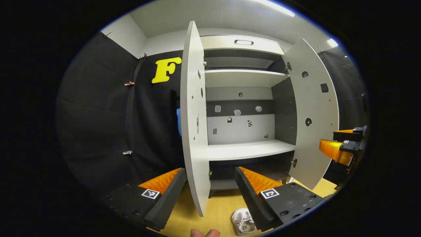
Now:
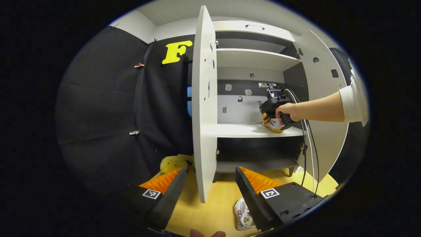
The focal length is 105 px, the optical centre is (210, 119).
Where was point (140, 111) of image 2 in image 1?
[132, 130]
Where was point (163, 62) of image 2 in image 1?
[153, 80]
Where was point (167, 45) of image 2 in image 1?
[156, 62]
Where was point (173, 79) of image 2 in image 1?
[163, 99]
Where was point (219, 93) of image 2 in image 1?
[208, 115]
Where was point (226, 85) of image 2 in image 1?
[216, 106]
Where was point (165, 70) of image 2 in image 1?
[155, 90]
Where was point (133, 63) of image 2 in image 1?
[123, 81]
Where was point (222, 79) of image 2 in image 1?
[211, 101]
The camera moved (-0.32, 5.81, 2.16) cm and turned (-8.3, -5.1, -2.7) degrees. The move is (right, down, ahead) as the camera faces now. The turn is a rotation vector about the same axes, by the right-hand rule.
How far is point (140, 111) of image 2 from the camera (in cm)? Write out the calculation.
Match in image 1: (132, 130)
Lens distortion: too large to triangulate
Depth ≈ 81.2 cm
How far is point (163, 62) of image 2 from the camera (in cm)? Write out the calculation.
Match in image 1: (153, 80)
Lens distortion: too large to triangulate
Depth ≈ 81.6 cm
